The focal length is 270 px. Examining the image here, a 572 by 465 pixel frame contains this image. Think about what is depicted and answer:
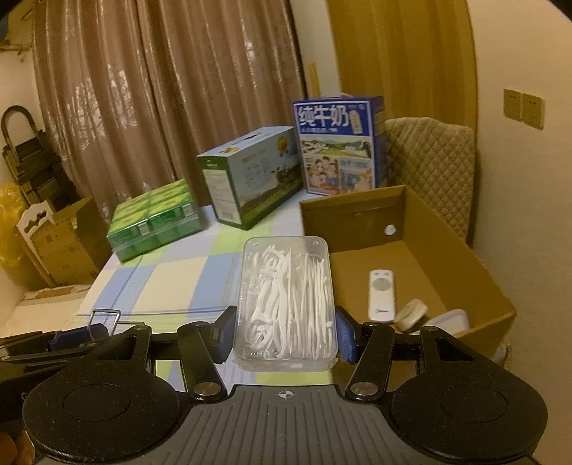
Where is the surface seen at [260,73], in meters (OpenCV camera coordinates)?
(-0.143, -0.973, 1.266)

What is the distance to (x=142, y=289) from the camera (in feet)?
1.836

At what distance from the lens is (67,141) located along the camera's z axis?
1.368 metres

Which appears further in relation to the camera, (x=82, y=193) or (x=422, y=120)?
(x=82, y=193)

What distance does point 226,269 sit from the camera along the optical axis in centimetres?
57.4

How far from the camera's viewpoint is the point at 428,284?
1.405 ft

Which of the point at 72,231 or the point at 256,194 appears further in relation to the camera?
the point at 72,231

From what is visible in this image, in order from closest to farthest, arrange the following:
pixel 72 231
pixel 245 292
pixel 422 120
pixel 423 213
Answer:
pixel 245 292
pixel 423 213
pixel 422 120
pixel 72 231

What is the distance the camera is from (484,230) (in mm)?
809

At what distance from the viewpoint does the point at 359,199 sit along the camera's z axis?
0.480 metres

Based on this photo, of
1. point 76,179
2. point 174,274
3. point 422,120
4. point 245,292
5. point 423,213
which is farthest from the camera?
point 76,179

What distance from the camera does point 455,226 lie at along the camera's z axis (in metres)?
0.813

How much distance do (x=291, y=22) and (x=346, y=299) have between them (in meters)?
1.465

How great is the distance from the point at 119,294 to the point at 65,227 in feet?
2.717

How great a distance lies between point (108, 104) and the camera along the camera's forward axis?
4.183ft

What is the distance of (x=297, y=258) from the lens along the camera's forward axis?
15.2cm

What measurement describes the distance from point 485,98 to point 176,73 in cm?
152.2

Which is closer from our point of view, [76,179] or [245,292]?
[245,292]

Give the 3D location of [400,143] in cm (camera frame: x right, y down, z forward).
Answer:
(34.0, -30.7, 69.8)

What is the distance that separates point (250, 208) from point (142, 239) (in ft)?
1.020

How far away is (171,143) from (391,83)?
1.263 m

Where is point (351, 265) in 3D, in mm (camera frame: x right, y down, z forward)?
(128, 35, 508)

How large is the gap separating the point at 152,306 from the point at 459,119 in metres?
1.048
